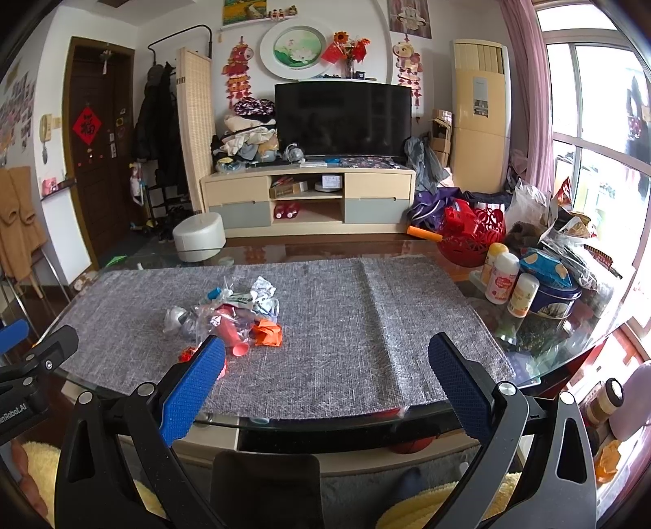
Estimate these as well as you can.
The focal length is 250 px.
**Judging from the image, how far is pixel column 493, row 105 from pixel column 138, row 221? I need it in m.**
3.249

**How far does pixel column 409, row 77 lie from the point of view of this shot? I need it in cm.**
158.5

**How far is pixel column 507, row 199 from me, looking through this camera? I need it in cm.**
139.4

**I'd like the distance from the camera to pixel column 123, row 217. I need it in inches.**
72.2

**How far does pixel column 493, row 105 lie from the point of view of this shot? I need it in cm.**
123.3

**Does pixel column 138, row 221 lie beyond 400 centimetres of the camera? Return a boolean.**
False

